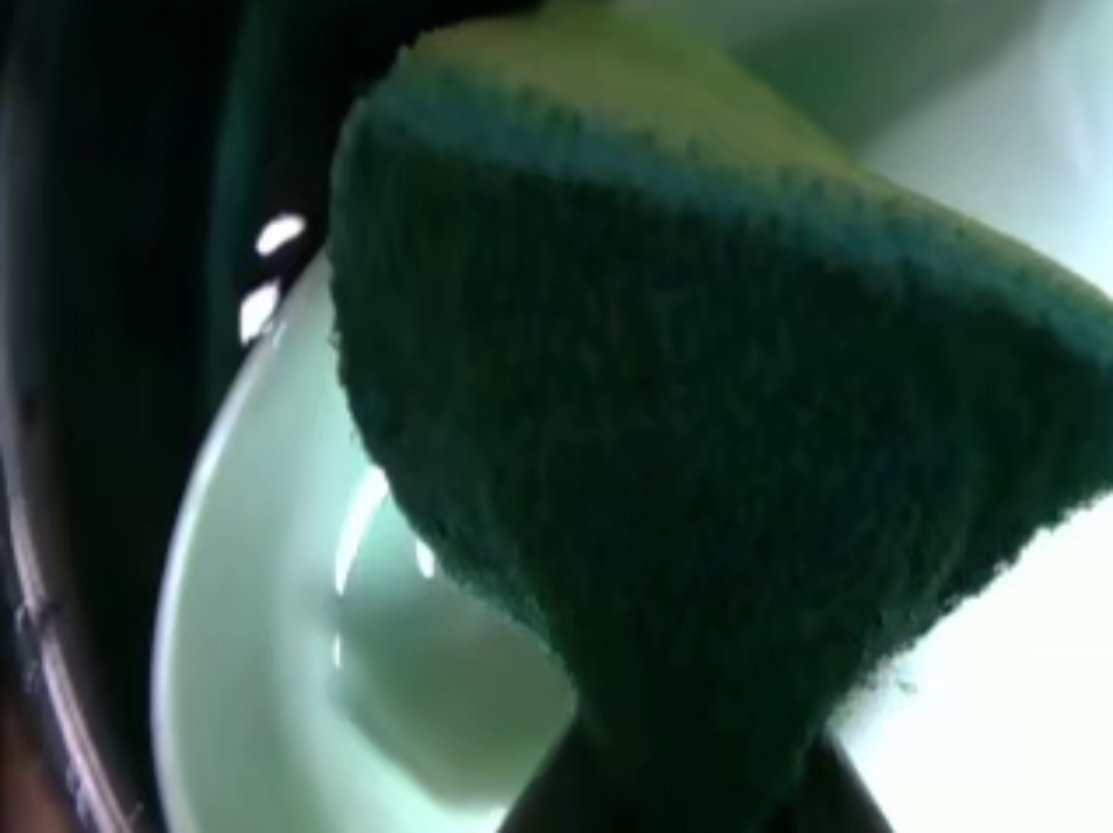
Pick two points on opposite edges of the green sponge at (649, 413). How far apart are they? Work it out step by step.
True span ≈ 5.5 cm
Edge pixels: (351, 123), (893, 650)
Span in the image = √((893 - 351)² + (650 - 123)²) = 756 px
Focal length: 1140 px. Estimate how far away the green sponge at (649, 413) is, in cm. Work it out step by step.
Distance from the camera = focal length × true span / span in the image = 1140 × 5.5 / 756 = 8.3 cm
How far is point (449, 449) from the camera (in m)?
0.084
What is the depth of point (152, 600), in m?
0.114
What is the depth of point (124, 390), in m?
0.108
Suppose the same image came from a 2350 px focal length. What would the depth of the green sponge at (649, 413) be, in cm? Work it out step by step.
Distance from the camera = focal length × true span / span in the image = 2350 × 5.5 / 756 = 17.1 cm
